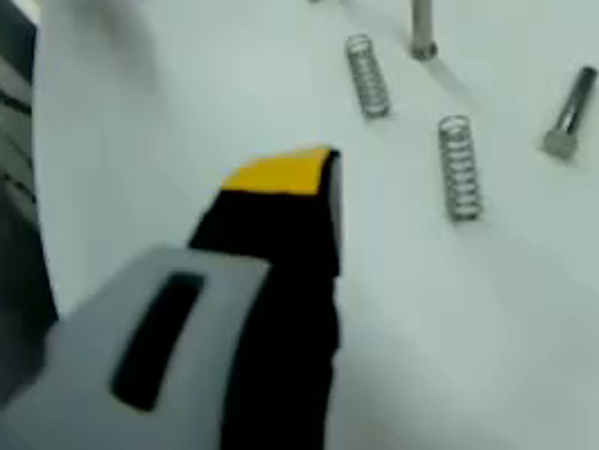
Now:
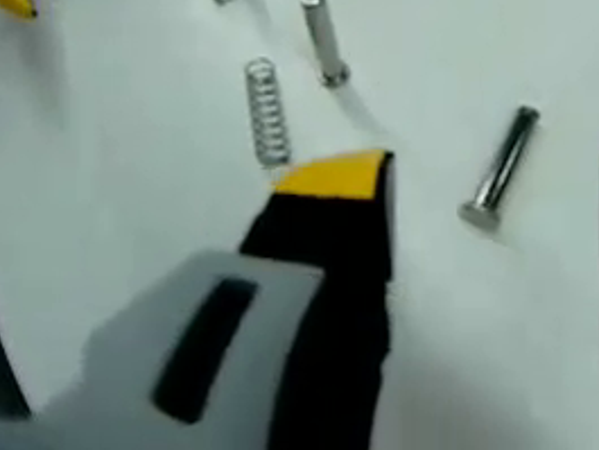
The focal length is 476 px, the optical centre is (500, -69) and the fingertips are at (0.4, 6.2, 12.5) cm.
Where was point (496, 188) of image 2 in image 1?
[575, 117]
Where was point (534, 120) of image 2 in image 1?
[594, 79]
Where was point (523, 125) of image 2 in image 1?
[587, 79]
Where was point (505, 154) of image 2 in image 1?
[577, 95]
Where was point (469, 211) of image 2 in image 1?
[549, 137]
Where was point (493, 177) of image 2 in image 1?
[573, 109]
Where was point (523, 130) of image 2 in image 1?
[587, 83]
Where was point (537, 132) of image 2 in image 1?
[595, 91]
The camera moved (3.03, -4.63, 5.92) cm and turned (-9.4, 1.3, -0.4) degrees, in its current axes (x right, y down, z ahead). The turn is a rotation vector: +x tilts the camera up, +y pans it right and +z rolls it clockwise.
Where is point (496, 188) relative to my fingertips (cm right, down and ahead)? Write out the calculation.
Match in image 1: (575, 117)
Lens distortion: too large to triangulate
Depth ≈ 17.0 cm
Right of the camera ≈ -0.2 cm
Down from the camera ≈ 10.2 cm
From the fingertips = (right, down, depth) − fingertips = (-0.2, 10.2, 17.0) − (0.4, 6.2, 12.5) = (-0.6, 4.0, 4.5) cm
Would closing now pinch that exact spot? no
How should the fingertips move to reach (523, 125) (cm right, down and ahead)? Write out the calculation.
Match in image 1: (587, 79)
Lens distortion: small
Corrected for the turn = (587, 79) rotated by (9.4, -1.3, 0.4) degrees = (572, -3)
Shift in y = -3 − 125 = -128 px
Pixels from centre = -3 − (-69) = 66 px
Depth = (focal length × move down − pixels from centre × move ahead) ÷ shift = (476 × (-4.63) − 66 × 5.92) ÷ (-128) = (-2203.88 − 390.72) ÷ (-128) = -2594.6 ÷ (-128) = 20.3 cm
Right of the camera ≈ 1.0 cm
Down from the camera ≈ 8.7 cm
From the fingertips = (right, down, depth) − fingertips = (1.0, 8.7, 20.3) − (0.4, 6.2, 12.5) = (0.6, 2.5, 7.8) cm
Would closing now pinch that exact spot? no
